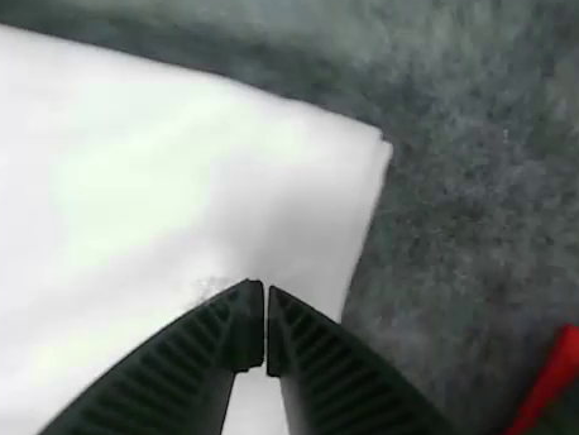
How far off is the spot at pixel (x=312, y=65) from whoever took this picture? Looks like 131 mm.
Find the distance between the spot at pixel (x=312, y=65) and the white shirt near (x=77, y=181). Close to 62 mm.
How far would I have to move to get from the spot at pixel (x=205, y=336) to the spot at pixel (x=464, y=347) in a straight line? 76 mm
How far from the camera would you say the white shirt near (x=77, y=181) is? It's roughly 136 mm from the lens.
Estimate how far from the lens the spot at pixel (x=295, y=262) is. 144 mm or so.
